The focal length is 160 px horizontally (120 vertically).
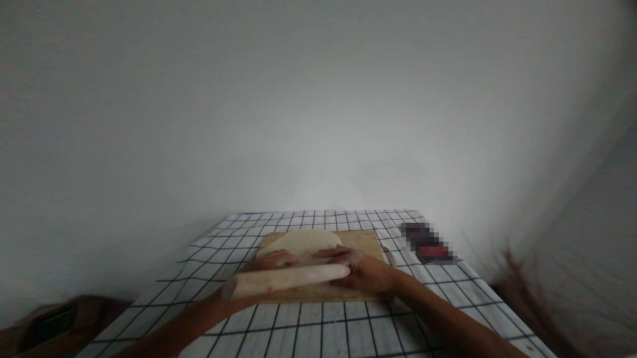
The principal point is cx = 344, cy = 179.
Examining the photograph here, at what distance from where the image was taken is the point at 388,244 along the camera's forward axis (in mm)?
422

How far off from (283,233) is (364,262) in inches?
11.11

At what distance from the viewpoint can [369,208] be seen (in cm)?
61.2

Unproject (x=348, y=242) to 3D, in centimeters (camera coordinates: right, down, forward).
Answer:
(1.0, 21.6, 40.7)

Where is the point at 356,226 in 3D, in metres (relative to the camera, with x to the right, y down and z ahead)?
(0.037, 0.194, 0.500)

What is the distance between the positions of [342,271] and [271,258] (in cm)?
13.2

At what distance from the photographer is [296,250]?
1.249 ft

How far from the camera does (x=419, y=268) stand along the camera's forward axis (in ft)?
1.15

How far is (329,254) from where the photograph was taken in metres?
0.31

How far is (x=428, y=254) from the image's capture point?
394mm

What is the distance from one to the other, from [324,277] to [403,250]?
10.12 inches

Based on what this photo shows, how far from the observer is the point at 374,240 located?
0.42 meters

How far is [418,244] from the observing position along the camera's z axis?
434 mm

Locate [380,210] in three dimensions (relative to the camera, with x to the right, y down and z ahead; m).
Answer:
(0.135, 0.152, 0.603)

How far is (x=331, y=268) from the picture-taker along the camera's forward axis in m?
0.25
